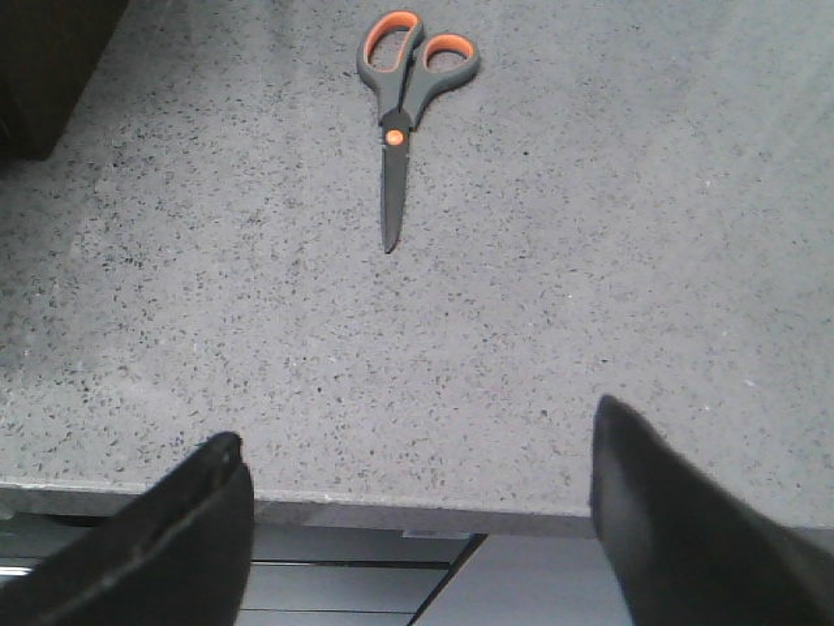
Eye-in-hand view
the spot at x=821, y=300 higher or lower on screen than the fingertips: Higher
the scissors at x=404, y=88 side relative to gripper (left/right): Left
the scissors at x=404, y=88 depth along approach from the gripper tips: 326 mm
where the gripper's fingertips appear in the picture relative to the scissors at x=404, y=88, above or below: Below
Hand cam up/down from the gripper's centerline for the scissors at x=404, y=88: Up
